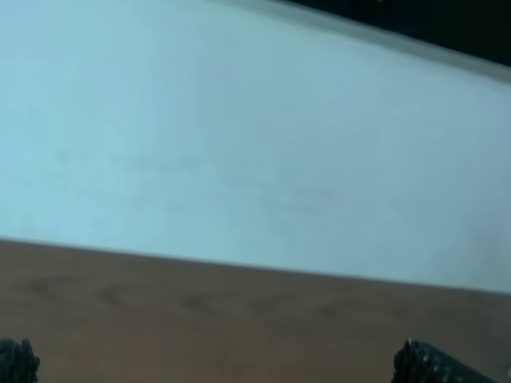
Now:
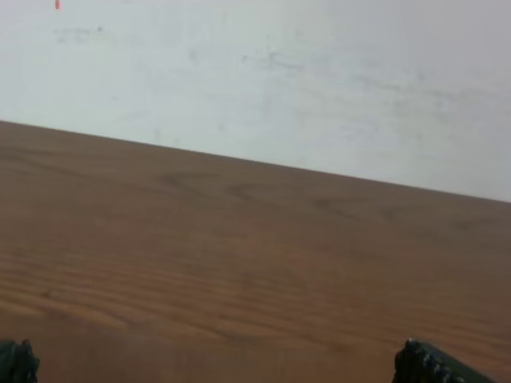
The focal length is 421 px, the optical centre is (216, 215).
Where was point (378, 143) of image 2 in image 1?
[250, 232]
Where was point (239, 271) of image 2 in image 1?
out of view
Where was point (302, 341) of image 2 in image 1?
out of view
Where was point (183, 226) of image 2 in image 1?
[43, 349]
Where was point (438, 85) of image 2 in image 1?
[298, 181]
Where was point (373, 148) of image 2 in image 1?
[246, 236]
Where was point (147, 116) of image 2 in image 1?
[15, 214]
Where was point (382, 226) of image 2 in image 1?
[250, 321]
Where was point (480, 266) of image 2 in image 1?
[336, 357]
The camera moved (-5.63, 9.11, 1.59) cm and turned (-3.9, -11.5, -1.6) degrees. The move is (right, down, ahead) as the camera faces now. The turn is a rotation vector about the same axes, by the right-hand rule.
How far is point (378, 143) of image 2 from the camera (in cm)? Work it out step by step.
In image 1: (250, 232)
Lens distortion: small
With the camera's turn undone = (250, 232) rotated by (3.9, 11.5, 1.6) degrees = (338, 206)
Parallax in y = 206 − 143 = 63 px
Pixels from centre = 206 − 215 = -9 px
Depth = (focal length × move down − pixels from centre × move ahead) / parallax = (421 × 9.11 − (-9) × 1.59) / 63 = (3835.31 − (-14.31)) / 63 = 3849.62 / 63 = 61.1 cm
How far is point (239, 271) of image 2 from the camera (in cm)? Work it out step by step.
In image 1: out of view, so can't triangulate
Estimated depth ≈ 39.3 cm
